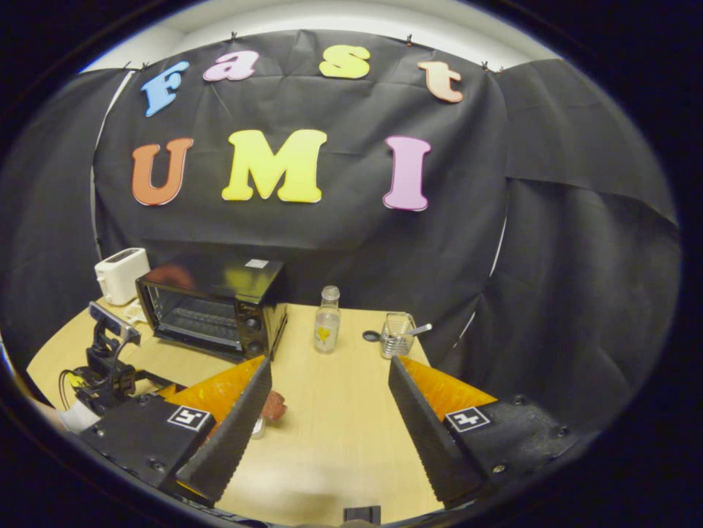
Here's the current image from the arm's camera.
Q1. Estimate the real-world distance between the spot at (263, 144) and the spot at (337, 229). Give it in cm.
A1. 44

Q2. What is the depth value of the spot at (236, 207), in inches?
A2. 29

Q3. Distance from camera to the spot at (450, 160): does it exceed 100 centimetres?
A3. no

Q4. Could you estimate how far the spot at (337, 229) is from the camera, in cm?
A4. 79

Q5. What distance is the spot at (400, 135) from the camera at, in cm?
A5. 69

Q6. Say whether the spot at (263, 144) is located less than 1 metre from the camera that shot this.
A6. yes

